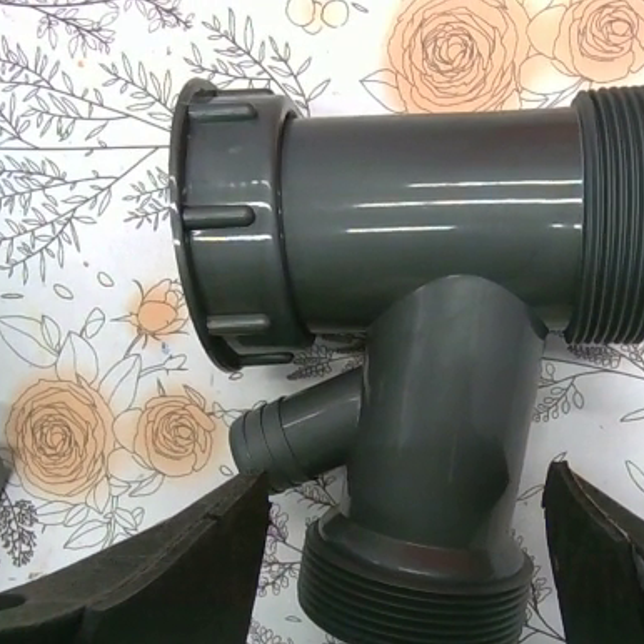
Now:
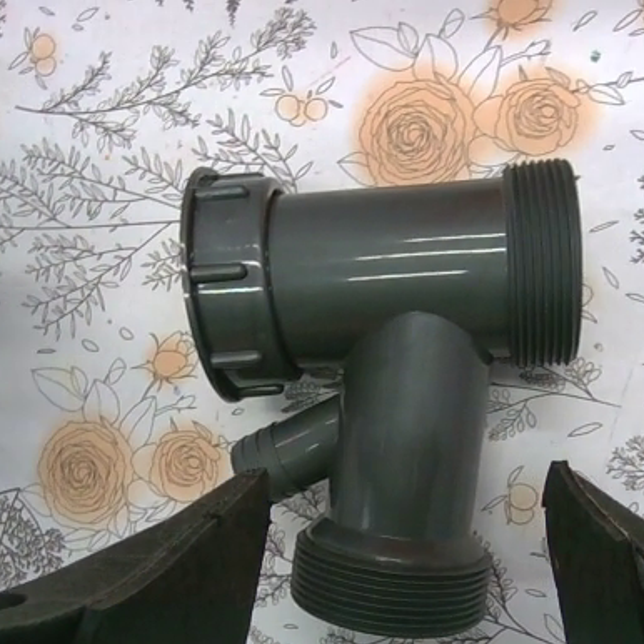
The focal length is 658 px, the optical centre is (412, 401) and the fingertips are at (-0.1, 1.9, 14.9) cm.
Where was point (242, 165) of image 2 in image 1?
[244, 79]
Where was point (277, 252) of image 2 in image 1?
[292, 192]
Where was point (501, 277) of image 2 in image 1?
[572, 235]
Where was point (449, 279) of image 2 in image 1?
[505, 235]
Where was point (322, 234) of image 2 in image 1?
[349, 171]
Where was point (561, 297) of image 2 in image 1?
out of view
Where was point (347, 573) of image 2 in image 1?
[363, 585]
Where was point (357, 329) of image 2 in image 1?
[387, 291]
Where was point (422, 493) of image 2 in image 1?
[459, 492]
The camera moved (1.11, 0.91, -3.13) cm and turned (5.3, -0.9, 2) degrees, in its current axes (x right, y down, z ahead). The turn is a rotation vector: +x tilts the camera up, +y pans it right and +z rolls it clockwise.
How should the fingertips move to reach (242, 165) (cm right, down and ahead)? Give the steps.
Same point in image 1: (244, 79)
Lens distortion: small
With the camera's turn undone = (244, 79) rotated by (-5.3, 0.9, -2) degrees = (252, 158)
Parallax in x = 252 − 242 = 10 px
Pixels from centre = 252 − 412 = -160 px
Depth = (focal length × move right − pixels from centre × move ahead) ÷ parallax = (658 × 1.11 − (-160) × (-3.13)) ÷ 10 = (730.38 − 500.8) ÷ 10 = 229.58 ÷ 10 = 23.0 cm
Right of the camera = (x − centre x) × depth ÷ focal length = (242 − 412) × 23.0 ÷ 658 = -5.9 cm
Down from the camera = (y − centre y) × depth ÷ focal length = (165 − 401) × 23.0 ÷ 658 = -8.2 cm
Offset = (right, down, depth) − fingertips = (-5.9, -8.2, 23.0) − (-0.1, 1.9, 14.9) = (-5.8, -10.1, 8.1) cm
Between the fingers? no
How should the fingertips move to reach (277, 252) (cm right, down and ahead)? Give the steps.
Same point in image 1: (292, 192)
Lens distortion: small
With the camera's turn undone = (292, 192) rotated by (-5.3, 0.9, -2) degrees = (299, 262)
Parallax in x = 299 − 277 = 22 px
Pixels from centre = 299 − 412 = -113 px
Depth = (focal length × move right − pixels from centre × move ahead) ÷ parallax = (658 × 1.11 − (-113) × (-3.13)) ÷ 22 = (730.38 − 353.69) ÷ 22 = 376.69 ÷ 22 = 17.1 cm
Right of the camera = (x − centre x) × depth ÷ focal length = (277 − 412) × 17.1 ÷ 658 = -3.5 cm
Down from the camera = (y − centre y) × depth ÷ focal length = (252 − 401) × 17.1 ÷ 658 = -3.9 cm
Offset = (right, down, depth) − fingertips = (-3.5, -3.9, 17.1) − (-0.1, 1.9, 14.9) = (-3.4, -5.8, 2.2) cm
Between the fingers? no
